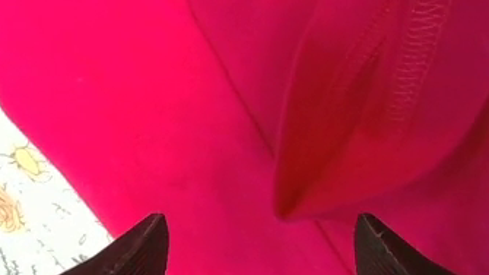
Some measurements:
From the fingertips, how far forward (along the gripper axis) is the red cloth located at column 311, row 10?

Approx. 1.7 inches.

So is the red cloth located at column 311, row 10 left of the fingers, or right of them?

Hmm, right.

